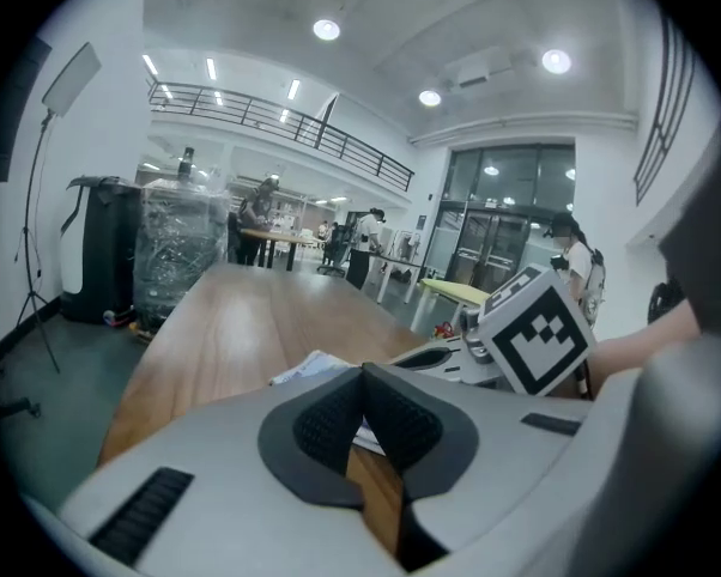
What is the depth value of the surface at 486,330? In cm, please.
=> 9.2 cm
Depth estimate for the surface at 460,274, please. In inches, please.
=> 172.3 in
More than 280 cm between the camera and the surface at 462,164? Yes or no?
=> yes
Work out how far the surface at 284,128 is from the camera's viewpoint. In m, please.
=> 3.061 m
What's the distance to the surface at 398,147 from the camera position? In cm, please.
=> 463.6 cm
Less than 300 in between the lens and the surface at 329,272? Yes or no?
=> yes
